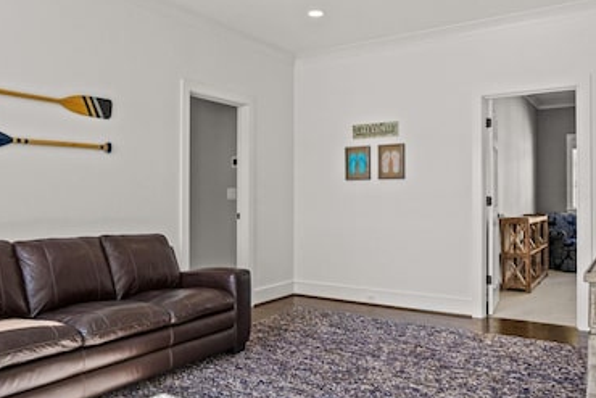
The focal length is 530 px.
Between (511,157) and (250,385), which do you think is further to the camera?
(511,157)

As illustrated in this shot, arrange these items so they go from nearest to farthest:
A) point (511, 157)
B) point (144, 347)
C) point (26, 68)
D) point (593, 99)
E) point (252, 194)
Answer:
point (144, 347) < point (26, 68) < point (593, 99) < point (252, 194) < point (511, 157)

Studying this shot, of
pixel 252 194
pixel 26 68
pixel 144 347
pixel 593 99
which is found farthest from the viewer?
pixel 252 194

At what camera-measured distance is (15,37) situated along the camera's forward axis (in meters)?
3.42

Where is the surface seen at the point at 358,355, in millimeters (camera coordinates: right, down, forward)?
(411, 1065, 3625)

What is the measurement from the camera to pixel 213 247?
19.7 feet

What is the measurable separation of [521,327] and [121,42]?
3993 millimetres

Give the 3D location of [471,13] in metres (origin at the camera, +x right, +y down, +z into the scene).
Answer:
(1.51, -1.61, 4.61)

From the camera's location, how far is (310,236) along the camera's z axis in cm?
596

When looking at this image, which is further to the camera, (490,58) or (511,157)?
(511,157)

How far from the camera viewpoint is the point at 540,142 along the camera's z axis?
927cm

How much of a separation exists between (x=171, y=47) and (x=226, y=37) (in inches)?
28.8

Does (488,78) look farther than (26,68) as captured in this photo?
Yes

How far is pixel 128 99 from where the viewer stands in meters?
4.14

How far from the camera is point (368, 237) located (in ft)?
18.3

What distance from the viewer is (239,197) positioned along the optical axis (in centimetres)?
547

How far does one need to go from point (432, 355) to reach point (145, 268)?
2056 millimetres

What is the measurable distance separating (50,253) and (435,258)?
11.3 ft

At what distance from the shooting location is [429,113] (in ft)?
17.1

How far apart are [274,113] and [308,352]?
9.45ft

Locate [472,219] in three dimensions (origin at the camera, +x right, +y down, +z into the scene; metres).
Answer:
(1.62, 0.19, 4.92)

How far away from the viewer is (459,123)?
5021 millimetres

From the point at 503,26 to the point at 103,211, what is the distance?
12.4 ft
